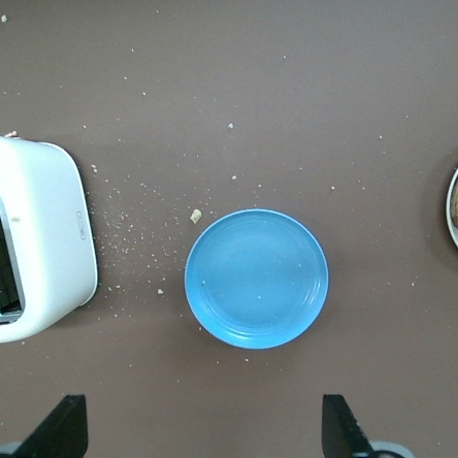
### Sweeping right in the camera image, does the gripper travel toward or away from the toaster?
away from

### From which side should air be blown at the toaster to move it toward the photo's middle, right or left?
left

